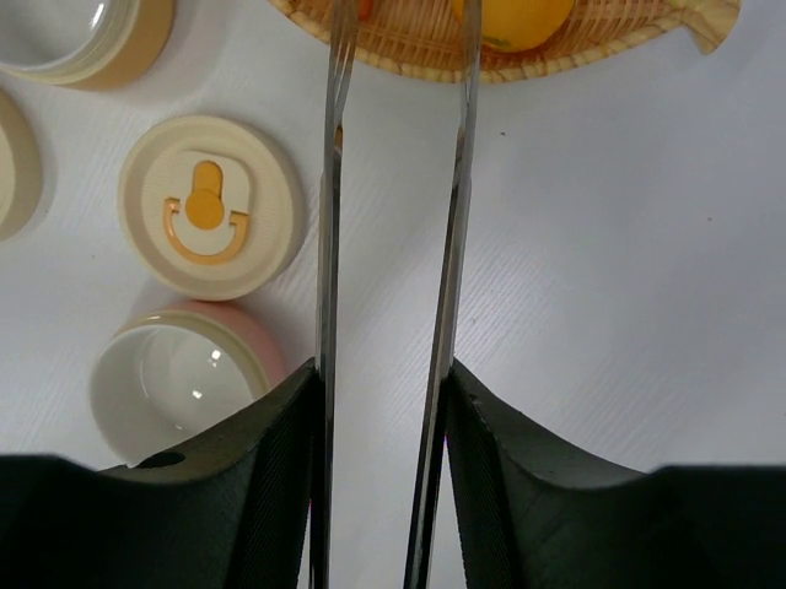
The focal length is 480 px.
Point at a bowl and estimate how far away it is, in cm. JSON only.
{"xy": [187, 365], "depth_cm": 33.0}
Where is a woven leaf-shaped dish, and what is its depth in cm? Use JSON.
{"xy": [410, 36], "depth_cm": 26.7}
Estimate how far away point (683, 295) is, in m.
0.299
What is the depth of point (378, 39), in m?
0.263
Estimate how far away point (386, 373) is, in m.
0.331
